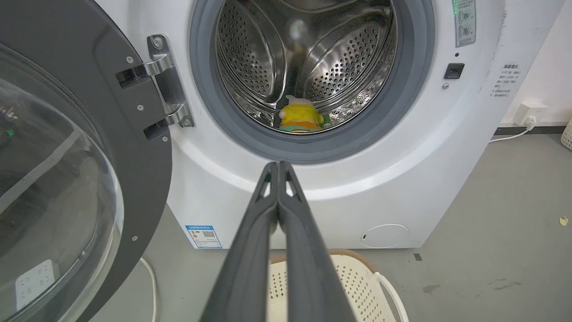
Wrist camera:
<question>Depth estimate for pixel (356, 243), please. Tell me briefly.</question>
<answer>55.3 cm, roughly.</answer>
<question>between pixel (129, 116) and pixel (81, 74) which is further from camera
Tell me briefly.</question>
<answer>That's pixel (129, 116).</answer>
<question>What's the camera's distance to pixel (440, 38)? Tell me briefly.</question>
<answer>Its depth is about 27.8 cm.</answer>
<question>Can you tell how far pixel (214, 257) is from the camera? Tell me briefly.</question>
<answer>60.9 cm, roughly.</answer>
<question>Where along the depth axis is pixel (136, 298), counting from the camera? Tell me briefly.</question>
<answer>Somewhere near 53.9 cm.</answer>
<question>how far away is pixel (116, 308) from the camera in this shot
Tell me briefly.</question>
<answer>52.4 cm.</answer>
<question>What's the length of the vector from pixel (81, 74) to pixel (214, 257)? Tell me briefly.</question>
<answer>I'd say 53.8 cm.</answer>
